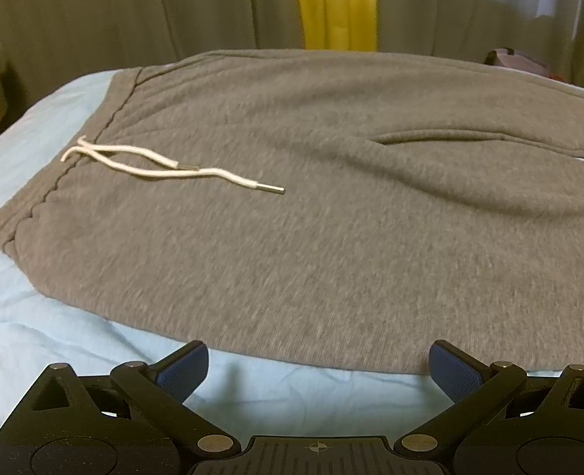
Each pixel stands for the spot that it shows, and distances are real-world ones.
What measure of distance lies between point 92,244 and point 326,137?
0.705ft

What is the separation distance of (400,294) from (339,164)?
0.131 metres

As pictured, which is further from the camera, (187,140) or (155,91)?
(155,91)

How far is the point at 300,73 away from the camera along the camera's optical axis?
405 mm

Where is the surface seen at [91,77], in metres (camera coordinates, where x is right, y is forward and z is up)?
(-0.403, 0.550, 0.324)

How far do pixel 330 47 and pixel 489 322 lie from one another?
1108 mm

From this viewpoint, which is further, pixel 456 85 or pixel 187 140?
pixel 456 85

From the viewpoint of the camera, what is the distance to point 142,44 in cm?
100.5

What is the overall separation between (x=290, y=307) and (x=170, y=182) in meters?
0.162

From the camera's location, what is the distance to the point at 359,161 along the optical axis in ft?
0.920

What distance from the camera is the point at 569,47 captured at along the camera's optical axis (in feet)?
2.868

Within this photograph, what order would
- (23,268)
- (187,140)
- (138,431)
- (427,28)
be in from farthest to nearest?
(427,28)
(187,140)
(23,268)
(138,431)

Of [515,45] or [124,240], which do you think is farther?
[515,45]

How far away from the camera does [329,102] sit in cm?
35.0

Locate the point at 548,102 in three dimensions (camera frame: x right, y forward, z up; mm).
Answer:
(363, 367, 203)

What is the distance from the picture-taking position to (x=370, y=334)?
19.1 centimetres

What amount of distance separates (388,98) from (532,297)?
0.877 ft

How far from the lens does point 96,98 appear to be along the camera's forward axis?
17.30 inches

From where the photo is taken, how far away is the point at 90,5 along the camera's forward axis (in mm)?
857

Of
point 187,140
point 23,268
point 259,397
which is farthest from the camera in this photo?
point 187,140

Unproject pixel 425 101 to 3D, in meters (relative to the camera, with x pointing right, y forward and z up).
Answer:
(0.151, 0.354, 0.159)

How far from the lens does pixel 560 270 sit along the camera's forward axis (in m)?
0.198

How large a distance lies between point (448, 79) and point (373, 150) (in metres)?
0.230
